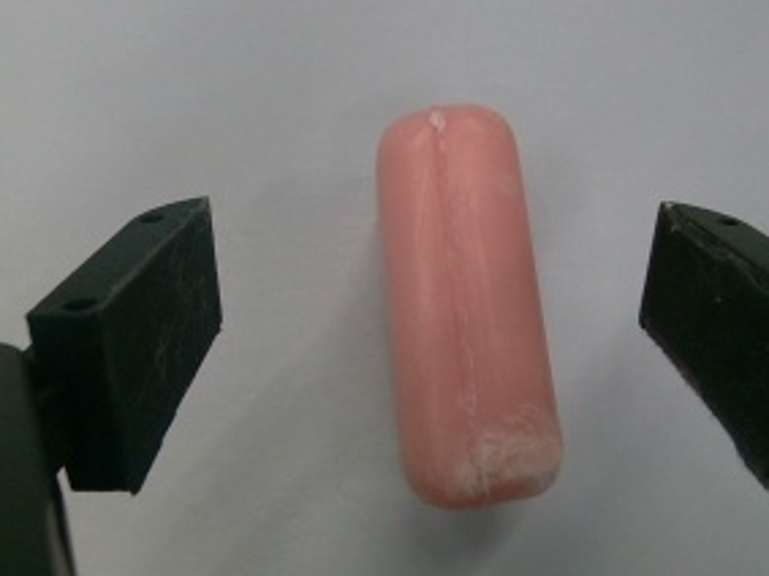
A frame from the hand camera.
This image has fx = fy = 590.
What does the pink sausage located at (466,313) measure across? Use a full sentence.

For the pink sausage located at (466,313), the width is 0.029 m.

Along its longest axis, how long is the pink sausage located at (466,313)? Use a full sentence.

In the real world, the longest dimension of the pink sausage located at (466,313) is about 0.075 m.

